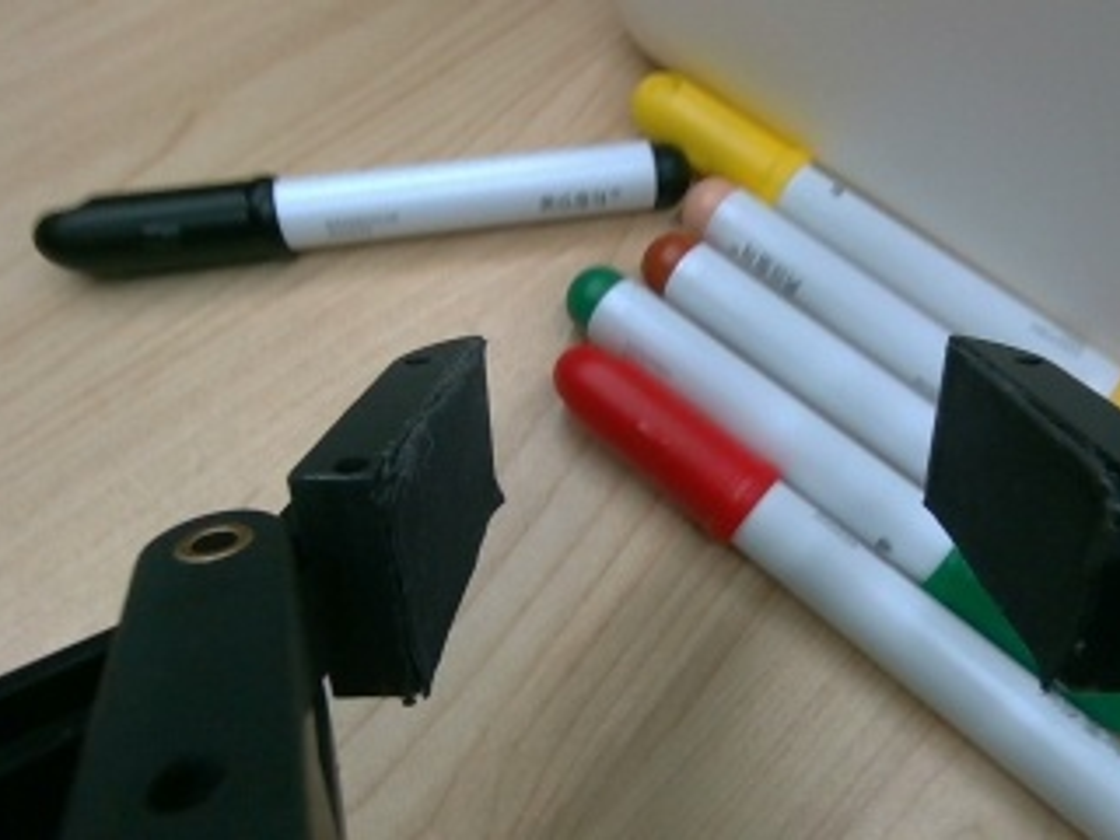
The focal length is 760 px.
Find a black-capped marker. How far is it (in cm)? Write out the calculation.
Pixel: (187, 229)
Opposite edges: (36, 245), (687, 174)
Size in the image = √((687 - 36)² + (245 - 174)²) = 655 px
True size ≈ 13.3 cm
Depth = focal length × true size / size in the image = 760 × 13.3 / 655 = 15.4 cm
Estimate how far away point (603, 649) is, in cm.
13.3
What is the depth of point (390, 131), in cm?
18.7
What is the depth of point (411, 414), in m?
0.083
